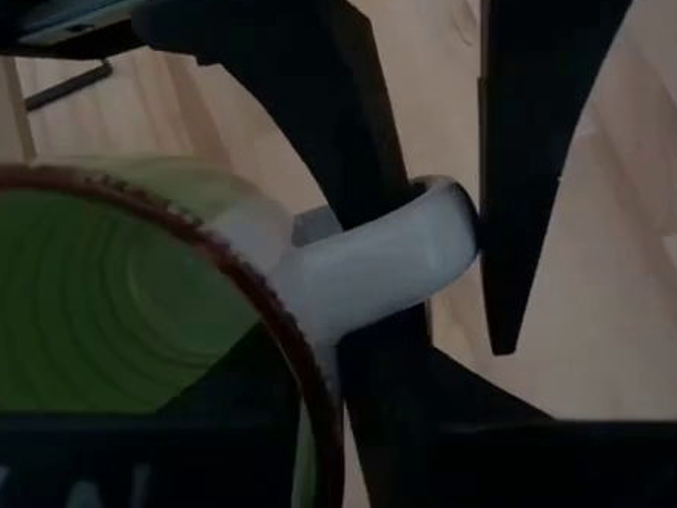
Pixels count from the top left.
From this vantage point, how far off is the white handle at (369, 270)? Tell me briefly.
The camera is 0.086 meters from the white handle at (369, 270).
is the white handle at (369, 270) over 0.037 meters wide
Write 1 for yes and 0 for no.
0
